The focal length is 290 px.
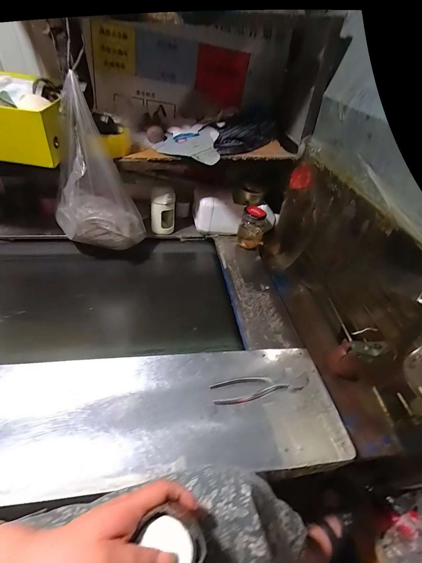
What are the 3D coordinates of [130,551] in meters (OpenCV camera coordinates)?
(-0.066, 0.220, 0.238)

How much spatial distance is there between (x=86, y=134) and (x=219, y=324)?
1.836 ft

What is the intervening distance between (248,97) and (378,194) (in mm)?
619

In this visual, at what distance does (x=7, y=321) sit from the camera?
67.5 centimetres

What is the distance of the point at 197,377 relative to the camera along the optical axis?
0.565m

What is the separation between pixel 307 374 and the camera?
59.1cm

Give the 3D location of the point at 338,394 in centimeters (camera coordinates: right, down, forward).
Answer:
(29.5, 26.2, 67.1)

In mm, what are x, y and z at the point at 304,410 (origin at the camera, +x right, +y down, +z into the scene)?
(174, 239, 539)

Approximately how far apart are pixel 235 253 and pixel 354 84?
536mm

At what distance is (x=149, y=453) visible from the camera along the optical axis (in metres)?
0.464

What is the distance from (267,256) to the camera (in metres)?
1.007

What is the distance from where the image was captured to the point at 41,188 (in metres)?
0.898

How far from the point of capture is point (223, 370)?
0.579 metres

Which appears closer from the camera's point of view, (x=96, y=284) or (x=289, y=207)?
(x=96, y=284)

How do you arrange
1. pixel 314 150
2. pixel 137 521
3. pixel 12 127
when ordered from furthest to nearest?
1. pixel 314 150
2. pixel 12 127
3. pixel 137 521

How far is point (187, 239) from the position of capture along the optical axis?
0.994 meters

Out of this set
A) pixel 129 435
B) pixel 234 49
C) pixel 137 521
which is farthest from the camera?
pixel 234 49

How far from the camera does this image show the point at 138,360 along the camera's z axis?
569 mm

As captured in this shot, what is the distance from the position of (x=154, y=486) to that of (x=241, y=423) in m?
0.257

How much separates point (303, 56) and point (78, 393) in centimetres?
100.3

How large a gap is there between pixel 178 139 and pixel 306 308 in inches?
24.76

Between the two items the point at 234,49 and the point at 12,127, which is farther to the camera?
the point at 234,49

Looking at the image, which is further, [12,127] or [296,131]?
[296,131]
